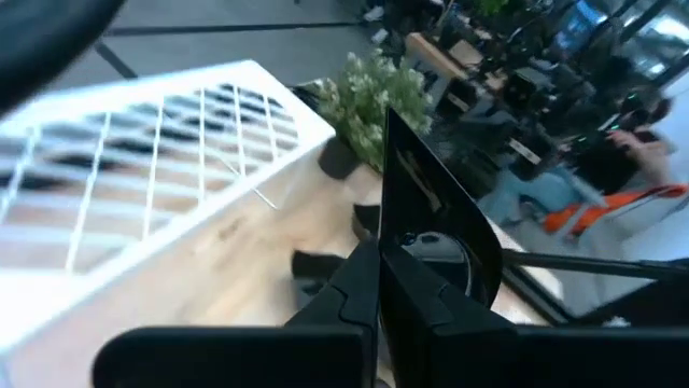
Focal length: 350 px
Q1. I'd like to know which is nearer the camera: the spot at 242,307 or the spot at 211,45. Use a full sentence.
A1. From the camera's viewpoint, the closer of the spot at 242,307 and the spot at 211,45 is the spot at 242,307.

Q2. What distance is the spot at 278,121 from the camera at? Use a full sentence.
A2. The camera sees the spot at 278,121 at a depth of 39 centimeters.

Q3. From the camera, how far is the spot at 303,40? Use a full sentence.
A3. The spot at 303,40 lies at roughly 325 centimeters from the camera.

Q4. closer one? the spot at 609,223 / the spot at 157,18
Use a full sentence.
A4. Comparing the spot at 609,223 with the spot at 157,18, the nearer to the camera is the spot at 157,18.

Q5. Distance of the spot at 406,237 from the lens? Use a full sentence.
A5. The scene depth at the spot at 406,237 is 12 centimeters.

